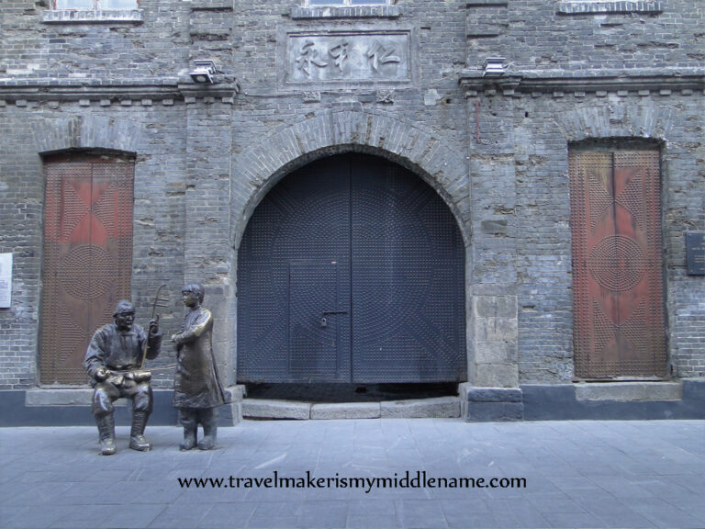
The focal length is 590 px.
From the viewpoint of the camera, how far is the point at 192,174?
7.79 meters

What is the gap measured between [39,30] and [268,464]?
668 centimetres

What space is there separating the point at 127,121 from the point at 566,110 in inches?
235

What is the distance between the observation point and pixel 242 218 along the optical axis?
26.0 ft

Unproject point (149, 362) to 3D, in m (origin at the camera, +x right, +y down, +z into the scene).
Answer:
(-2.70, 1.30, 7.77)

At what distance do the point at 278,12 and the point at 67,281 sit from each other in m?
4.69

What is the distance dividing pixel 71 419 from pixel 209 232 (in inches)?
119

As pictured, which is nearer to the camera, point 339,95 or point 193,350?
point 193,350

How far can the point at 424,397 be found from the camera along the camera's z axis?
8.64 meters

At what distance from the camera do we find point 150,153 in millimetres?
7941

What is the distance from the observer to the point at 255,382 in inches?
330

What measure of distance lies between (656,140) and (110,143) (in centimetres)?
737

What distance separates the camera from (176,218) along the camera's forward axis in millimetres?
7879

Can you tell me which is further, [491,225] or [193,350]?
[491,225]

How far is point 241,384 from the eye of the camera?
329 inches

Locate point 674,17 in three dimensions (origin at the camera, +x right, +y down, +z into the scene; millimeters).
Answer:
(4399, -3370, 8008)

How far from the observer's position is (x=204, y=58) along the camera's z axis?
7926 millimetres

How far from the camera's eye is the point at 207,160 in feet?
25.6

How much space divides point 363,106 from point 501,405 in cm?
434

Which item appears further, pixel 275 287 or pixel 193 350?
pixel 275 287

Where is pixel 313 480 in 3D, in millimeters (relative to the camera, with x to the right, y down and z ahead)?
(-345, 1912, 5180)
